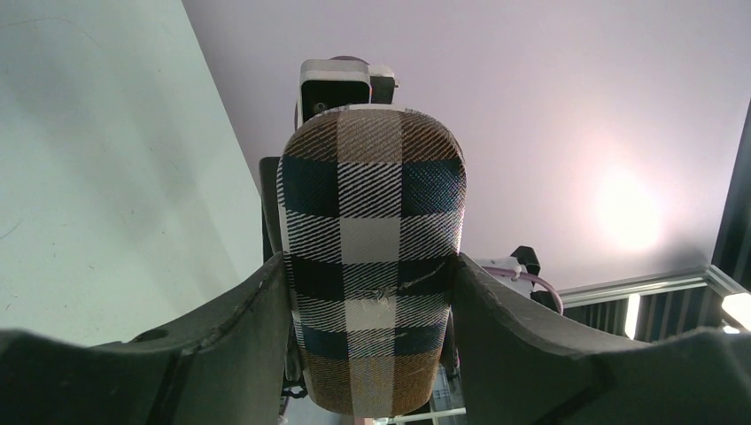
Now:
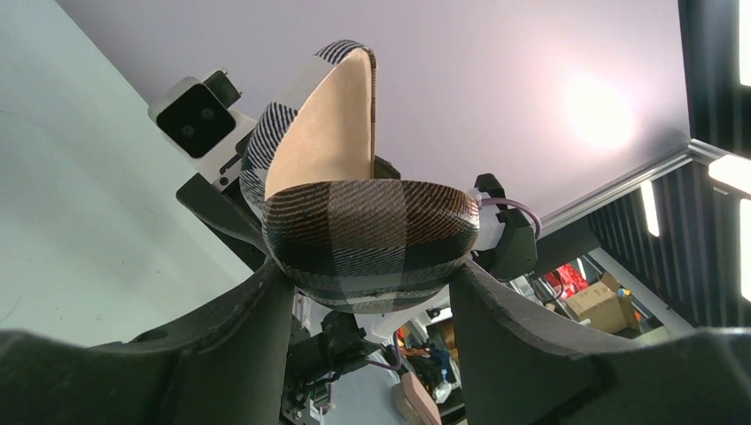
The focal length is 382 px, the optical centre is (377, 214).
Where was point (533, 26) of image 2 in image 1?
[598, 109]
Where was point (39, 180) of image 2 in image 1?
[80, 101]
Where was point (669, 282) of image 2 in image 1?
hidden
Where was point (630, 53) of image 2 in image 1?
[680, 165]
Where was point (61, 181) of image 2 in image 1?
[100, 110]
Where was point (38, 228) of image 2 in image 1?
[63, 152]
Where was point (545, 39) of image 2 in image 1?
[605, 125]
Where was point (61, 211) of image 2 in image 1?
[91, 140]
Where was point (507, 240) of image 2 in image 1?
hidden
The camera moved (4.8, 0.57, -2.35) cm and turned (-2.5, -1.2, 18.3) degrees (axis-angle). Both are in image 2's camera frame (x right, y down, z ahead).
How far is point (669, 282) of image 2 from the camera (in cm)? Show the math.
Same point in image 1: hidden, so can't triangulate
Depth by eye ≈ 344.7 cm
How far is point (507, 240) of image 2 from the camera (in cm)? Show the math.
Same point in image 1: hidden, so can't triangulate
Depth by eye ≈ 43.3 cm
